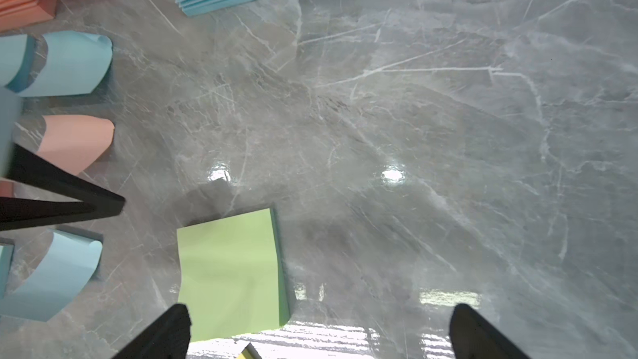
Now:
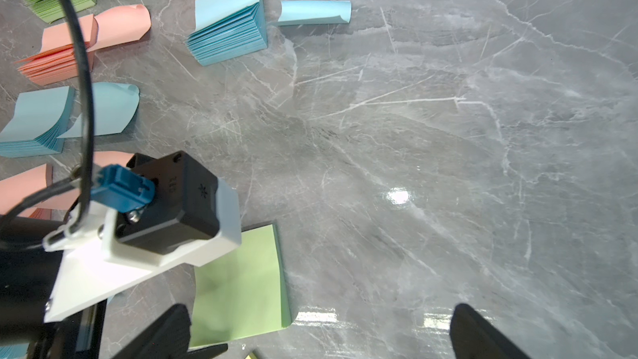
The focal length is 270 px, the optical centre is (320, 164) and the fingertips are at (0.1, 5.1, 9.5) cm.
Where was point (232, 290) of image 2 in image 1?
[223, 281]
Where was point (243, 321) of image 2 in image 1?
[235, 315]
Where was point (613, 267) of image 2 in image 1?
out of view
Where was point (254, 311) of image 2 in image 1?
[248, 305]
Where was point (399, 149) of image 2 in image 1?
[420, 126]
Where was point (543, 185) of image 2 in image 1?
[586, 175]
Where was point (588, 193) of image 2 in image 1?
out of view
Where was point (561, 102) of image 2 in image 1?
[615, 78]
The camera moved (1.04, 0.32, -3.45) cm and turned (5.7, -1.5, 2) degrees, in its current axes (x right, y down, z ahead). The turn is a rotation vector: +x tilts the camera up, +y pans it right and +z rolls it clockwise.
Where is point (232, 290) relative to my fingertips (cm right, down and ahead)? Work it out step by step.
In image 1: (223, 281)
Lens distortion: small
Without the rotation = (223, 281) rotated by (-5.7, 1.5, -2) degrees = (231, 317)
Disparity in y = 317 − 290 = 27 px
Pixels from centre = 317 − 164 = 153 px
Depth = (focal length × move down − pixels from centre × move ahead) ÷ disparity = (270 × 0.32 − 153 × (-3.45)) ÷ 27 = (86.4 − (-527.85)) ÷ 27 = 614.25 ÷ 27 = 22.8 cm
Right of the camera ≈ -7.4 cm
Down from the camera ≈ 9.9 cm
From the fingertips = (right, down, depth) − fingertips = (-7.4, 9.9, 22.8) − (0.1, 5.1, 9.5) = (-7.5, 4.8, 13.3) cm
Between the fingers? no
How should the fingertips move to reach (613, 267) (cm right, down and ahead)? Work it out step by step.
In image 1: out of view, so can't triangulate
Depth by eye ≈ 18.9 cm
Right of the camera ≈ 20.6 cm
Down from the camera ≈ 6.8 cm
From the fingertips = (right, down, depth) − fingertips = (20.6, 6.8, 18.9) − (0.1, 5.1, 9.5) = (20.5, 1.7, 9.4) cm
Between the fingers? no
